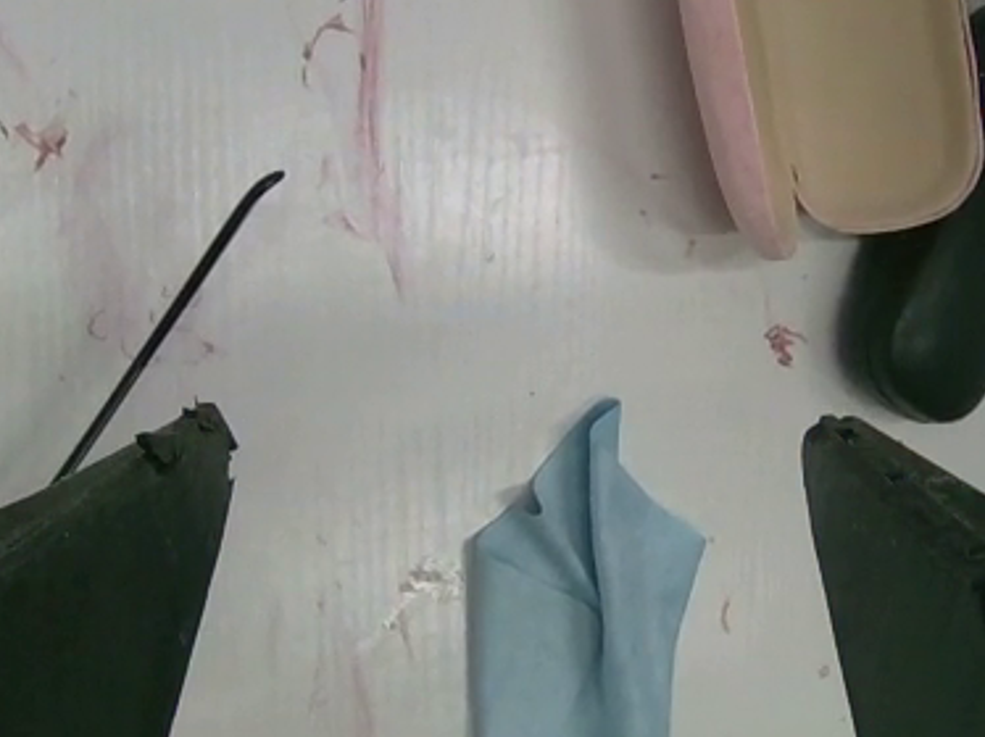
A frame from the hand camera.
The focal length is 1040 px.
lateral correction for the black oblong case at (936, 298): right
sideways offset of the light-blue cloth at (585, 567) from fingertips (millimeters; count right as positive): 12
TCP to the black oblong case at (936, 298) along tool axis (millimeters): 137
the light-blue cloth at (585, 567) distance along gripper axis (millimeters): 55
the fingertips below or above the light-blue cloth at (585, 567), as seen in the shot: above
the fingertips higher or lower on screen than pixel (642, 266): lower
